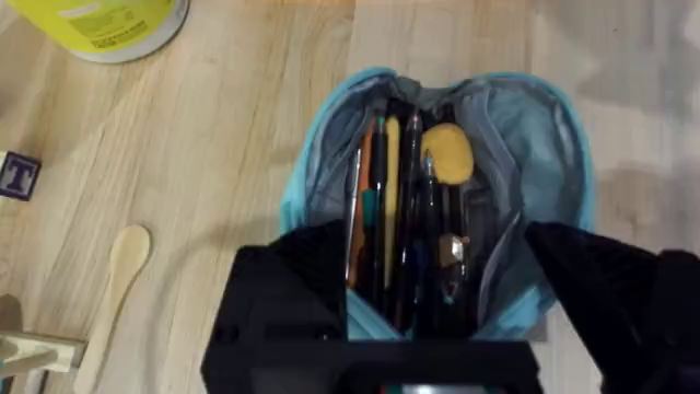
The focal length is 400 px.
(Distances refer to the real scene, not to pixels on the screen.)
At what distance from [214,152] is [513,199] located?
0.665 feet

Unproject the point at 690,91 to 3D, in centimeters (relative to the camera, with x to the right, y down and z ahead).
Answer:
(25.1, -8.0, 29.1)

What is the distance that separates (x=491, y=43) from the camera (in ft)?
0.985

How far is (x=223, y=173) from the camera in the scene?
0.284m

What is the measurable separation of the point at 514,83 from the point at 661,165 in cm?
14.8

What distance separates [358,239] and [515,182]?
9.8 cm

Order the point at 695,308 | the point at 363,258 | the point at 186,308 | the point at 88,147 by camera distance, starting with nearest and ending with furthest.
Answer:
the point at 695,308 → the point at 363,258 → the point at 186,308 → the point at 88,147

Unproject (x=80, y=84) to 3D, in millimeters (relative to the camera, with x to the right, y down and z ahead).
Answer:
(-200, -87, 299)

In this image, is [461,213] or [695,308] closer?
[695,308]

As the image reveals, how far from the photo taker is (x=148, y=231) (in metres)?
0.276

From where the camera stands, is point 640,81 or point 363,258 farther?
point 640,81

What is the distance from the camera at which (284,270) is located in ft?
0.424

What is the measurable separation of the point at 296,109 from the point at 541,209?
0.177m

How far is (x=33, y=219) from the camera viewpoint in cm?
28.0

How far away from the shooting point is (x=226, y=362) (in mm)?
98

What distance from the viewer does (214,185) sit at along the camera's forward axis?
0.282 metres

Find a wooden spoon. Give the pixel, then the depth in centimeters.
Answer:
(120, 268), 26.9 centimeters

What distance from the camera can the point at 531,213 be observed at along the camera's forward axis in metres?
0.225
